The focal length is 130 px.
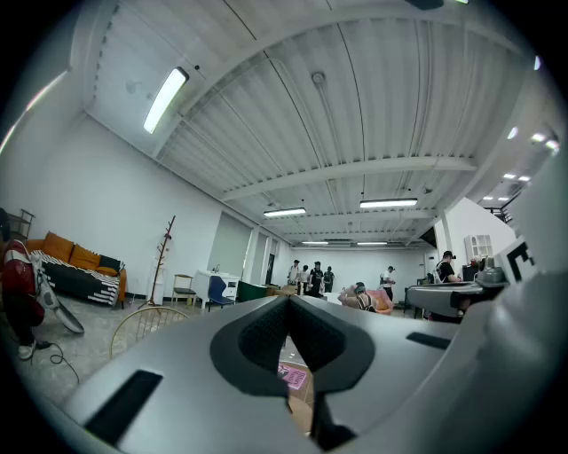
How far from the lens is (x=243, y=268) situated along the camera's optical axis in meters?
4.395

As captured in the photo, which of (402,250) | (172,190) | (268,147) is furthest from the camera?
(402,250)

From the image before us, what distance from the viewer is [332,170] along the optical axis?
6.739 feet

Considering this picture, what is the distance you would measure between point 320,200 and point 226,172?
2249 mm

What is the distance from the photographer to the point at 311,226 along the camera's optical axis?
184.32 inches

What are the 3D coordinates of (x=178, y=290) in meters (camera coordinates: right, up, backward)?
(-2.014, -1.183, -1.964)

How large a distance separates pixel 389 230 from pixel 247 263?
5.153 meters

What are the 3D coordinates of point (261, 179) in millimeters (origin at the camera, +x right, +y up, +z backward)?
(-537, 1015, -2719)

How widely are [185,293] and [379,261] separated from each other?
6.159m

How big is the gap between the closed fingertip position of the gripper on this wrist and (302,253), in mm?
5709

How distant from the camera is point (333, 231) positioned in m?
4.921

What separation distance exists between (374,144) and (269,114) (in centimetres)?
150.9

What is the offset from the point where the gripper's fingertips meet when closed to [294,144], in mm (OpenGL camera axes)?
(105, 1297, -1718)

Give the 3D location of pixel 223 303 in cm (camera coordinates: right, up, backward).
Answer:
(-109.0, -131.7, -199.2)

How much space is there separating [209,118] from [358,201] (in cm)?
333.9

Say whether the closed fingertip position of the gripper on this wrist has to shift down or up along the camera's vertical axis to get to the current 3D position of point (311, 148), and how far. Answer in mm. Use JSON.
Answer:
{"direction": "up", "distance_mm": 1255}

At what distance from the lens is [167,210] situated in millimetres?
2271

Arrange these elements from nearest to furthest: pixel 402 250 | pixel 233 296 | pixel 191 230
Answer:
pixel 191 230, pixel 233 296, pixel 402 250

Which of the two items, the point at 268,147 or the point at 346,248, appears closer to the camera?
the point at 268,147

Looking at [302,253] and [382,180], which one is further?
[302,253]

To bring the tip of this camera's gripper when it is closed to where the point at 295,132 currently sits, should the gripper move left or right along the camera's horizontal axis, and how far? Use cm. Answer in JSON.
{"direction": "right", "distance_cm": 12.0}

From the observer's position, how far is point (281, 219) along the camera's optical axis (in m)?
4.571

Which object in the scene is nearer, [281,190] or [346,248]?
[281,190]

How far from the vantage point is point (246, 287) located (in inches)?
139.67

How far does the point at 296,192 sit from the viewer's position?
3.020 m

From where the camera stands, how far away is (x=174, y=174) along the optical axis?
7.770 feet

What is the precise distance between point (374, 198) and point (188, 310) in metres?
4.647
